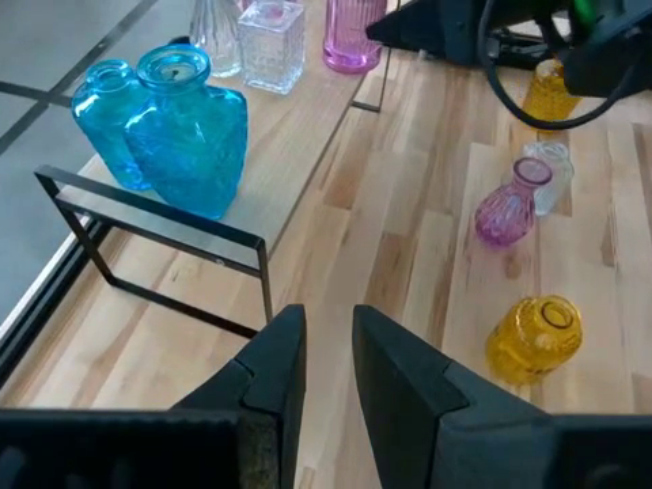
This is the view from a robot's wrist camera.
(1) If objects are stored in an array ordered by image column, with index 0 at the left, which gets index 0: the slim pink vase located at (504, 218) or the big teal vase located at (185, 131)?
Solution: the big teal vase
(2) Were the two exactly the same model, which would appear bigger in this gripper's view, the big teal vase located at (185, 131) or the slim pink vase located at (504, 218)?
Solution: the big teal vase
(3) A mislabeled point sits on the tall pink vase located at (351, 52) although it was supposed to mark the big teal vase located at (185, 131). Is the mistake an offset to the right or left?
Solution: right
(4) If the robot shifts sideways to the camera's right, does it go toward or away from the slim pink vase located at (504, 218)?
Solution: toward
(5) Treated as a south-up map, would the big teal vase located at (185, 131) lie to the south of the slim pink vase located at (504, 218)?
Solution: yes
(6) If the image is read out row by row starting from the top, is the slim pink vase located at (504, 218) reached before the tall pink vase located at (351, 52)?
Solution: no
